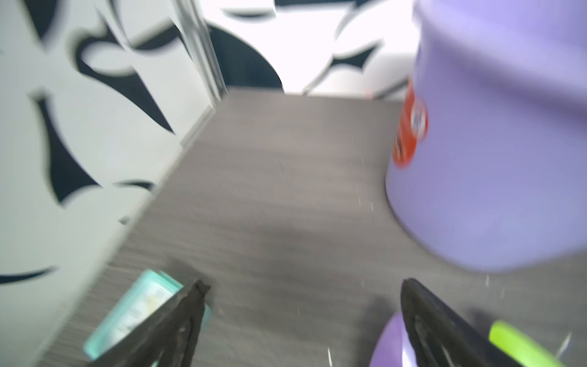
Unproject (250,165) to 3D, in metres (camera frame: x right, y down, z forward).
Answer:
(-0.068, -0.015, 0.287)

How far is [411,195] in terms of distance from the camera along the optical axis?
0.18 m

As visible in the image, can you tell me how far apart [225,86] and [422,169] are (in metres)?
0.44

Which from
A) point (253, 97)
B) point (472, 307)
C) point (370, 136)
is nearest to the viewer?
point (472, 307)

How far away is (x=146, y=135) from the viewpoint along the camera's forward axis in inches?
12.60

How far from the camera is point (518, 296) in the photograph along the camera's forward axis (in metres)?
0.18

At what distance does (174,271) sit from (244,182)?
11.7 centimetres

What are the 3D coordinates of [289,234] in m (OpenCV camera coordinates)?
(-0.010, 0.058, 0.219)

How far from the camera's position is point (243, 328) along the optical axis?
170 mm

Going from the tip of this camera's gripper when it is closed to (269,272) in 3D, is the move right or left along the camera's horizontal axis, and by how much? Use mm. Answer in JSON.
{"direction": "left", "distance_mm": 28}

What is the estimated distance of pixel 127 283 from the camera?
0.20 m

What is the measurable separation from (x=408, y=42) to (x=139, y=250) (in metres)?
0.47

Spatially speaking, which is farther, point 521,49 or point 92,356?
point 92,356

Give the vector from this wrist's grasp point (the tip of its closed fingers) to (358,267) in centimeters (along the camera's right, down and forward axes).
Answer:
(5.6, 3.0, 10.1)

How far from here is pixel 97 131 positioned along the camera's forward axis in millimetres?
256

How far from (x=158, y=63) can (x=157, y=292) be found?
1.084 ft

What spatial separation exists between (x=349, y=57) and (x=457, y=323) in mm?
397

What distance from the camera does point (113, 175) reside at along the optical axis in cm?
27.7

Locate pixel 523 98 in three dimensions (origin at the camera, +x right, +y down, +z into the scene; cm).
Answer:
(9.8, -3.2, 8.9)

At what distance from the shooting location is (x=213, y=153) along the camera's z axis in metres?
0.31

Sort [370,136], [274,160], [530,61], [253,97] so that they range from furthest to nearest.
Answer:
[253,97] → [370,136] → [274,160] → [530,61]

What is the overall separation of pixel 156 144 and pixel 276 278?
0.29m

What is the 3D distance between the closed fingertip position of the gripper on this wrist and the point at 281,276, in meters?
0.11

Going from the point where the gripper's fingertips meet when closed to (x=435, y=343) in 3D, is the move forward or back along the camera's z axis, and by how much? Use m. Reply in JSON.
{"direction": "back", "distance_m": 0.019}

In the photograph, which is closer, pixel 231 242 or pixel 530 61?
pixel 530 61

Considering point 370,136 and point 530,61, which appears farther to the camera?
point 370,136

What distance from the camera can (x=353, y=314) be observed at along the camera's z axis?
17.3cm
